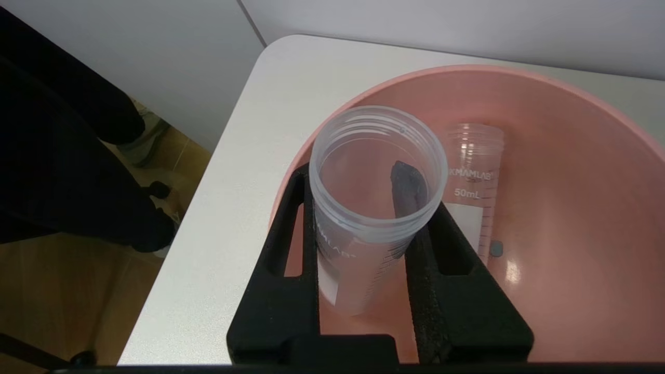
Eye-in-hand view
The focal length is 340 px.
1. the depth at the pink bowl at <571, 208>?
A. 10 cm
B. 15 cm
B
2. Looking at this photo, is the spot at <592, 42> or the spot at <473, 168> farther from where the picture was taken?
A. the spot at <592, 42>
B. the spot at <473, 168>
A
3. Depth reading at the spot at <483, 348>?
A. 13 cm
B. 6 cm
B
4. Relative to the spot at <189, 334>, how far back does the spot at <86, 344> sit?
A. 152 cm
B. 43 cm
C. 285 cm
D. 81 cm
D
